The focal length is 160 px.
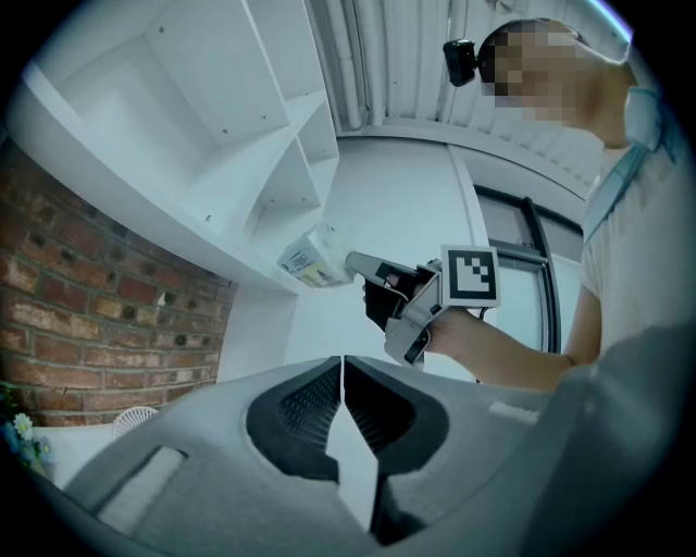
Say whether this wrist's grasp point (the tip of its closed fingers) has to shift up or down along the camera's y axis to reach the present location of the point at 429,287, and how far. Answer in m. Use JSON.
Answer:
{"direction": "up", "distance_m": 0.041}

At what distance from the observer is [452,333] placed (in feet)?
0.508

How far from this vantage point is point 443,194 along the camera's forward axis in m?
0.914

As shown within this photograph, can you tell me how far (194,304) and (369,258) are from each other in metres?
0.551

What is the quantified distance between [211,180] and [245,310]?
1.284ft

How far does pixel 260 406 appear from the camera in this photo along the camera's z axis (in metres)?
0.049

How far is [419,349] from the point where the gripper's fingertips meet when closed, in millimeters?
106

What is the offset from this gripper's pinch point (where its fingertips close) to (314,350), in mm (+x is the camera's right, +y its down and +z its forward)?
(-135, 278, 572)

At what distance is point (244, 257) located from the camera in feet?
0.821

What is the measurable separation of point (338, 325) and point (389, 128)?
1.535 m

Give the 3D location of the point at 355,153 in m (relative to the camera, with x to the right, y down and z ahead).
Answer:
(0.094, -0.999, 1.164)

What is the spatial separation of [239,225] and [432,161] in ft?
4.675

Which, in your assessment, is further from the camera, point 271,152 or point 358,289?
point 358,289

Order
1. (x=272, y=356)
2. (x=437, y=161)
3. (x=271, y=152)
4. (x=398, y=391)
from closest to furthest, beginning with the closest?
(x=398, y=391)
(x=271, y=152)
(x=272, y=356)
(x=437, y=161)

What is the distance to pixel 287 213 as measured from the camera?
0.565 metres

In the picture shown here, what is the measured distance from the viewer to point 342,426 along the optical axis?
16.50 inches

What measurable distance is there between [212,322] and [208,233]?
18.65 inches

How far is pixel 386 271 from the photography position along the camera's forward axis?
194 millimetres

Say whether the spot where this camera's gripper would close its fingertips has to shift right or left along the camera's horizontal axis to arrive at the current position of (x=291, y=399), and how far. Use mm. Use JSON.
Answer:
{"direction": "left", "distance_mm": 30}

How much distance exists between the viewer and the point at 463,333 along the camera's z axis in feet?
0.485

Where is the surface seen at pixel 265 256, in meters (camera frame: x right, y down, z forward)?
(-0.260, -0.066, 0.519)

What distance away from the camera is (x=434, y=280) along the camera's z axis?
0.156 m

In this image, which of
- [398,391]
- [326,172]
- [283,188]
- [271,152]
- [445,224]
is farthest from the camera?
[445,224]

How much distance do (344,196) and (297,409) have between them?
3.615 feet

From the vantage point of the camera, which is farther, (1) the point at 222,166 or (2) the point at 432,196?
(2) the point at 432,196

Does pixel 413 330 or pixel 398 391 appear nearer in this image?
pixel 398 391

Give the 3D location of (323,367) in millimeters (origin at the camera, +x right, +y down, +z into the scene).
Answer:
(-12, 54, 90)
